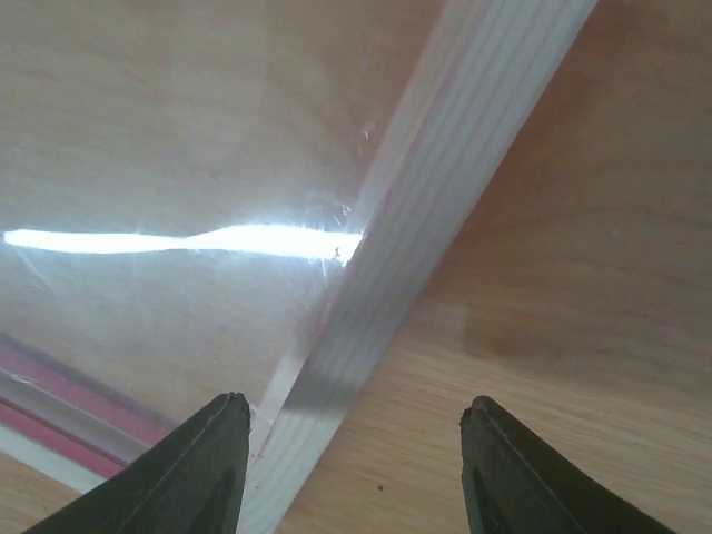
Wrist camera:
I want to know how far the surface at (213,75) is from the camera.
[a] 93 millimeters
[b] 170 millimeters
a
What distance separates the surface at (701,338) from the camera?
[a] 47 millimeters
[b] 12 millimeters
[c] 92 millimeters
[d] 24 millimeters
c
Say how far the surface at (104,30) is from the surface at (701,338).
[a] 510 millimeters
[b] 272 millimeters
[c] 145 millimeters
c
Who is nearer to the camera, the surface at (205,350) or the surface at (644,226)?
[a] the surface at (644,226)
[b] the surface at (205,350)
a
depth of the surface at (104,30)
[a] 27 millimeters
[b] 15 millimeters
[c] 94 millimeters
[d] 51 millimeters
c
